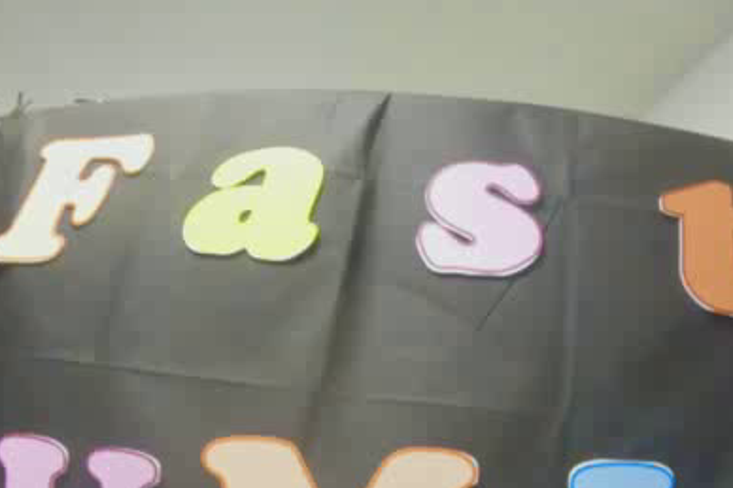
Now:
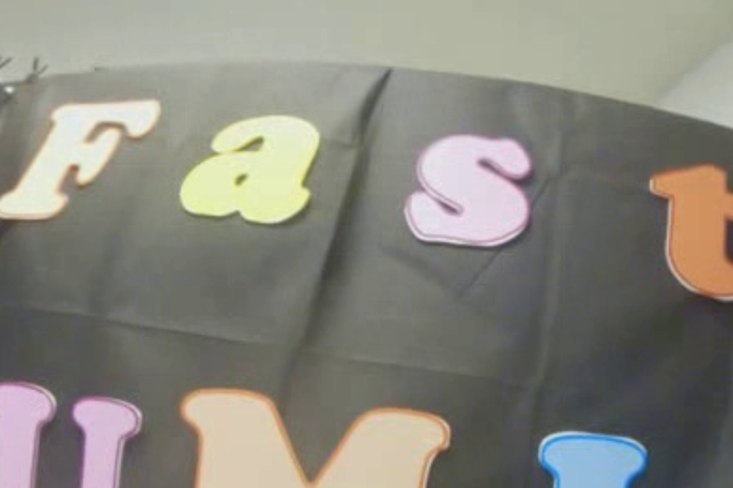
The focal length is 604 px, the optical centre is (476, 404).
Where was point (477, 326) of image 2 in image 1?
[497, 357]
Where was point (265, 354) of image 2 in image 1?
[284, 397]
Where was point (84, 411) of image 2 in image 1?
[99, 462]
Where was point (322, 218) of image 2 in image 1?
[331, 253]
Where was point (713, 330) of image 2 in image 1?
[729, 347]
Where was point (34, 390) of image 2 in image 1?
[45, 442]
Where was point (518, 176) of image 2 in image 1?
[528, 202]
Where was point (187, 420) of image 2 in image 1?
[209, 469]
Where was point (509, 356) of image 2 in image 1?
[531, 387]
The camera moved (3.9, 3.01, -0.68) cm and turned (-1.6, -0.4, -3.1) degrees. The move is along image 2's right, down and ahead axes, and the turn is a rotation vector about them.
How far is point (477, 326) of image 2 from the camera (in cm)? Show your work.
Same point in image 1: (497, 357)
Lens distortion: too large to triangulate
Depth by eye: about 85.3 cm
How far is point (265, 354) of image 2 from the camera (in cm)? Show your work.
Same point in image 1: (284, 397)
Lens distortion: too large to triangulate
Depth by eye: about 79.6 cm
